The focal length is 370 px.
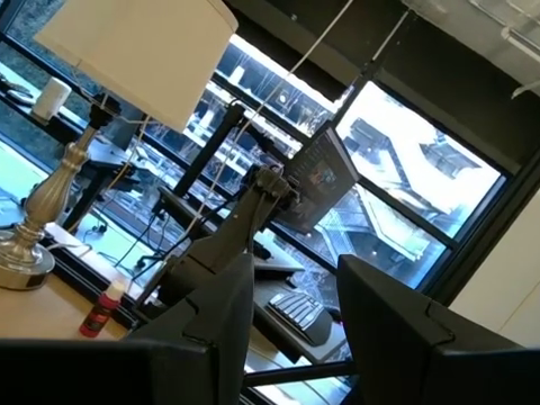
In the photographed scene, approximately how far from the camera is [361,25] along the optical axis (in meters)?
3.254

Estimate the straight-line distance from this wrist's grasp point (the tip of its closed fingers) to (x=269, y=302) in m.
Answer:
1.035

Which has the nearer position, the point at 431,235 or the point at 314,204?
the point at 314,204

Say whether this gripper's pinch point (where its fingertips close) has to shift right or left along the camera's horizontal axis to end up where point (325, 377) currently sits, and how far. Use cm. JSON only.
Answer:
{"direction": "right", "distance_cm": 9.4}

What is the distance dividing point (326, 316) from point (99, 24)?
1203mm

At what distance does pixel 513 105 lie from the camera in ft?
10.698

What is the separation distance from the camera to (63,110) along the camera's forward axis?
7.212 feet

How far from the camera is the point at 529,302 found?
9.814 feet

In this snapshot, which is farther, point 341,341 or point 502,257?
point 502,257

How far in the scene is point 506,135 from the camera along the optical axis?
10.737 ft

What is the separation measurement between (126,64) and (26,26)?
3.811m

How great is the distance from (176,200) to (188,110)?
27.68 inches

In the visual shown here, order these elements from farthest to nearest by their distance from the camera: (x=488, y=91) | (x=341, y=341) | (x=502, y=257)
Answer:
(x=488, y=91) → (x=502, y=257) → (x=341, y=341)

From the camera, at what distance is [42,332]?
539 mm

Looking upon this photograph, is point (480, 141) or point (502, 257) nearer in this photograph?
point (502, 257)

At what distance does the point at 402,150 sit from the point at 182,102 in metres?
3.181

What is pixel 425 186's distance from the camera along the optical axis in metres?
3.449

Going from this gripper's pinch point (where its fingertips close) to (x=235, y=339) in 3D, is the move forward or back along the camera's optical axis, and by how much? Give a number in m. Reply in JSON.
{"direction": "back", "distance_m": 0.035}

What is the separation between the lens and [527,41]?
2746mm

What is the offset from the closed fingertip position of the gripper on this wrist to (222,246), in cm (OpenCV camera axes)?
(-6.1, 2.9, 29.6)

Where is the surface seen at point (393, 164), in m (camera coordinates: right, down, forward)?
(1.153, -0.353, 3.443)

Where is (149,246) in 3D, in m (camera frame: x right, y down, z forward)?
(-1.151, 0.422, 3.427)

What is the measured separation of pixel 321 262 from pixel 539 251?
1771mm

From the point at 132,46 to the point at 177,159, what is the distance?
10.099 ft

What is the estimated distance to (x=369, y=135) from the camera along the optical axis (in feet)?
11.268

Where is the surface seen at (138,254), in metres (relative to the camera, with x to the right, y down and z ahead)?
(-1.143, 0.455, 3.135)

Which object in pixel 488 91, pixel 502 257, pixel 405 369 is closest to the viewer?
pixel 405 369
